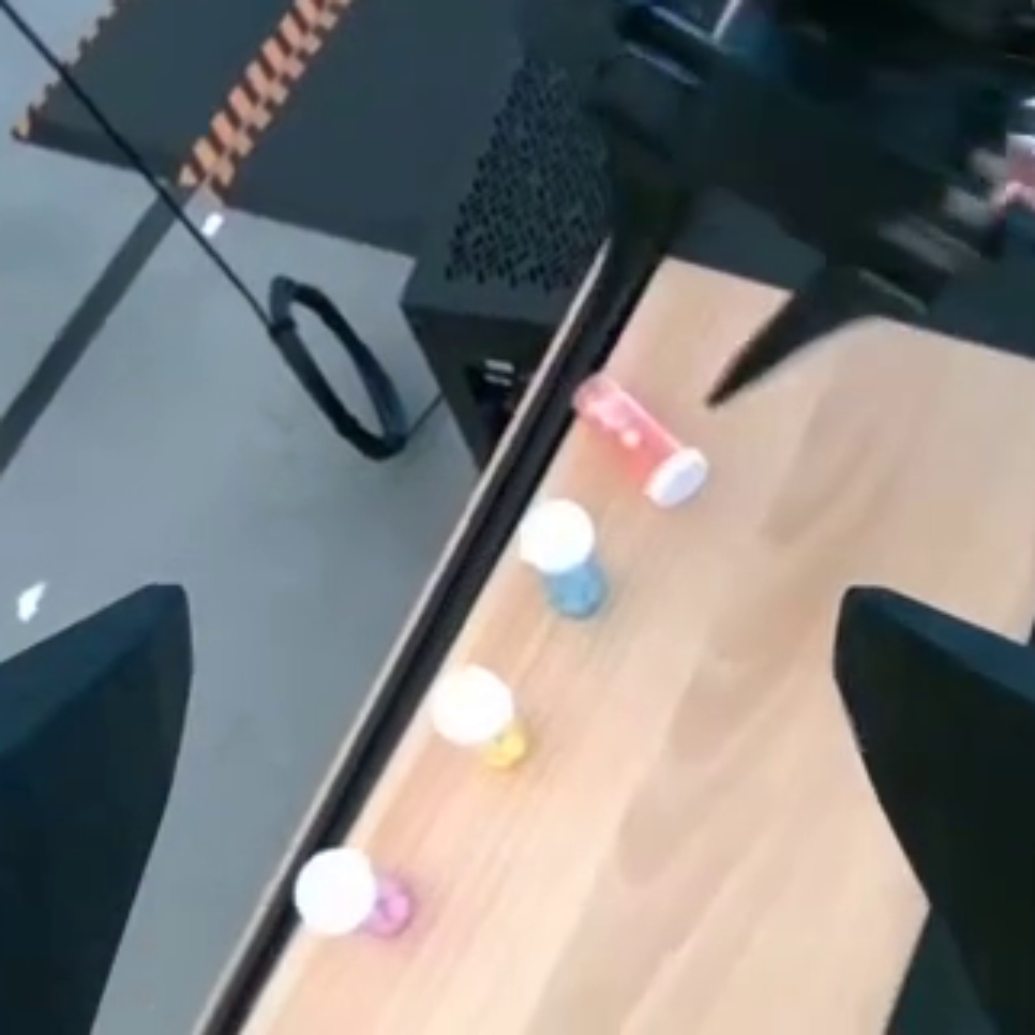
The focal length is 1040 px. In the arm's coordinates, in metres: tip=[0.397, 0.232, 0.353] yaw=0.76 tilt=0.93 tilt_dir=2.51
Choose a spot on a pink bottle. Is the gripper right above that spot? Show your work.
Pink bottle: at (355, 898)
Spot straight below the gripper: (669, 972)
Gap right in the image ≈ -0.097 m
Gap up in the image ≈ 0.020 m
Image right, in the arm's axes = (cos(yaw), sin(yaw)) = (cos(0.76), sin(0.76)) = (0.725, 0.689)
Image up, in the arm's axes = (-sin(yaw), cos(yaw)) = (-0.689, 0.725)
Move = gap right × image right + gap up × image up = -0.097 × (0.725, 0.689) + 0.020 × (-0.689, 0.725) = (-0.084, -0.052) m
Goal = tip + move = (0.397, 0.232) + (-0.084, -0.052) = (0.313, 0.180) m
Distance to move = √((-0.084)² + (-0.052)²) = 0.099 m
Lined up (within 0.02 m)? 0.099 ≥ 0.02, so no
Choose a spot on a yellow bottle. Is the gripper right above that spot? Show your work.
Yellow bottle: at (480, 718)
Spot straight below the gripper: (669, 972)
Gap right in the image ≈ -0.052 m
Gap up in the image ≈ 0.076 m
Image right, in the arm's axes = (cos(yaw), sin(yaw)) = (cos(0.76), sin(0.76)) = (0.725, 0.689)
Image up, in the arm's axes = (-sin(yaw), cos(yaw)) = (-0.689, 0.725)
Move = gap right × image right + gap up × image up = -0.052 × (0.725, 0.689) + 0.076 × (-0.689, 0.725) = (-0.090, 0.019) m
Goal = tip + move = (0.397, 0.232) + (-0.090, 0.019) = (0.307, 0.251) m
Distance to move = √((-0.090)² + 0.019²) = 0.092 m
Lined up (within 0.02 m)? 0.092 ≥ 0.02, so no
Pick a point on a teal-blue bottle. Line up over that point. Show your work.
Teal-blue bottle: at (567, 557)
Spot straight below the gripper: (669, 972)
Gap right in the image ≈ -0.017 m
Gap up in the image ≈ 0.132 m
Image right, in the arm's axes = (cos(yaw), sin(yaw)) = (cos(0.76), sin(0.76)) = (0.725, 0.689)
Image up, in the arm's axes = (-sin(yaw), cos(yaw)) = (-0.689, 0.725)
Move = gap right × image right + gap up × image up = -0.017 × (0.725, 0.689) + 0.132 × (-0.689, 0.725) = (-0.103, 0.084) m
Goal = tip + move = (0.397, 0.232) + (-0.103, 0.084) = (0.294, 0.316) m
Distance to move = √((-0.103)² + 0.084²) = 0.133 m
Lined up already (within 0.02 m)? 0.133 ≥ 0.02, so no
